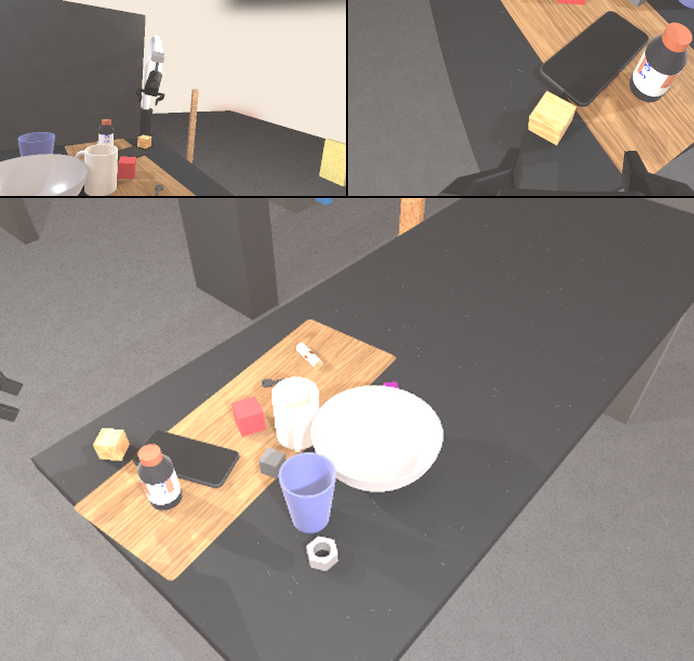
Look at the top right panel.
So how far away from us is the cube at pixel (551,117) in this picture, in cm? About 30.4 cm from the camera.
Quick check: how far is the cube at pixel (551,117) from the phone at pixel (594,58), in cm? About 11.6 cm, straight-line.
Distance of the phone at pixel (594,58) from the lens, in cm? The depth is 37.4 cm.
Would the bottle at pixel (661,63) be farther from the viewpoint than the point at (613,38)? No
